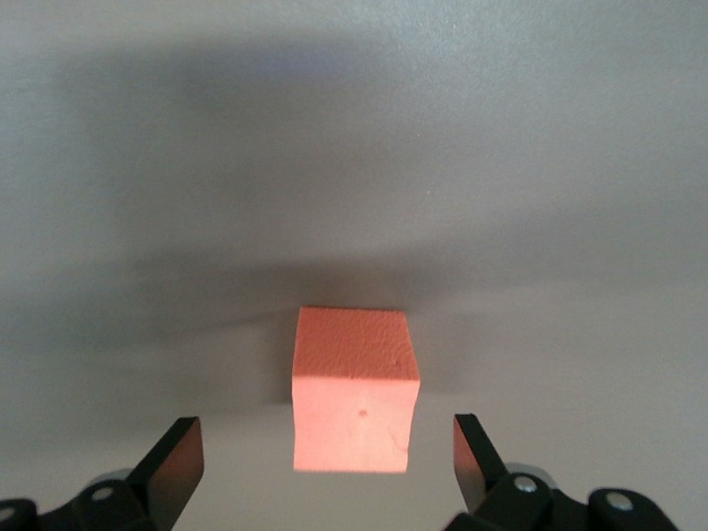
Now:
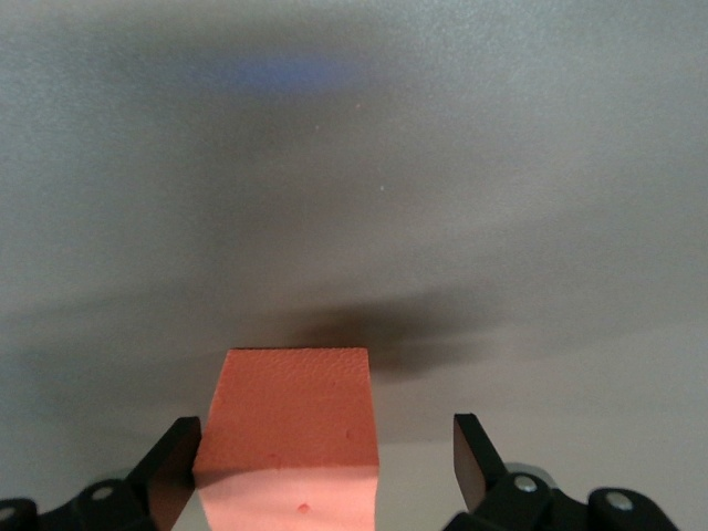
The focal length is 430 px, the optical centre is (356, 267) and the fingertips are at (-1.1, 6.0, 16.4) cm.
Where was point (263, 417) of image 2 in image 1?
[337, 348]
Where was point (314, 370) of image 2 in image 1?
[367, 323]
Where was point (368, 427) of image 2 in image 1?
[411, 360]
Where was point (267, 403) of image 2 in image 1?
[338, 340]
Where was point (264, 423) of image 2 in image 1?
[339, 351]
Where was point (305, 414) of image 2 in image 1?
[367, 348]
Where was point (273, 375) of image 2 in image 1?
[337, 324]
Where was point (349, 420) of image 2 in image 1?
[396, 355]
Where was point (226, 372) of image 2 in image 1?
[302, 320]
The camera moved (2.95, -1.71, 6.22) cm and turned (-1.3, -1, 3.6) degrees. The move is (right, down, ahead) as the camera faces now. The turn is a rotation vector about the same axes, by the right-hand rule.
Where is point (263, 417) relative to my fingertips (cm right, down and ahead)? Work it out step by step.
Same point in image 1: (337, 348)
Lens distortion: small
Without the rotation = (337, 348) rotated by (1.3, 1, -3.6) degrees = (349, 339)
Disparity in x = 349 - 263 = 86 px
Pixels from centre = 349 - 356 = -7 px
Depth = (focal length * move right - pixels from centre * move ahead) / disparity = (430 * 2.95 - (-7) * 6.22) / 86 = (1268.5 - (-43.54)) / 86 = 1312.04 / 86 = 15.3 cm
Right of the camera = (x - centre x) * depth / focal length = (263 - 356) * 15.3 / 430 = -3.3 cm
Down from the camera = (y - centre y) * depth / focal length = (417 - 267) * 15.3 / 430 = 5.3 cm
Offset = (right, down, depth) - fingertips = (-3.3, 5.3, 15.3) - (-1.1, 6.0, 16.4) = (-2.2, -0.7, -1.1) cm
Between the fingers? maybe
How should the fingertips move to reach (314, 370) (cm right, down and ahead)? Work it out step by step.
Same point in image 1: (367, 323)
Lens distortion: small
Without the rotation = (367, 323) rotated by (1.3, 1, -3.6) degrees = (378, 312)
Disparity in x = 378 - 314 = 64 px
Pixels from centre = 378 - 356 = 22 px
Depth = (focal length * move right - pixels from centre * move ahead) / disparity = (430 * 2.95 - 22 * 6.22) / 64 = (1268.5 - 136.84) / 64 = 1131.66 / 64 = 17.7 cm
Right of the camera = (x - centre x) * depth / focal length = (314 - 356) * 17.7 / 430 = -1.7 cm
Down from the camera = (y - centre y) * depth / focal length = (370 - 267) * 17.7 / 430 = 4.2 cm
Offset = (right, down, depth) - fingertips = (-1.7, 4.2, 17.7) - (-1.1, 6.0, 16.4) = (-0.6, -1.8, 1.3) cm
Between the fingers? no
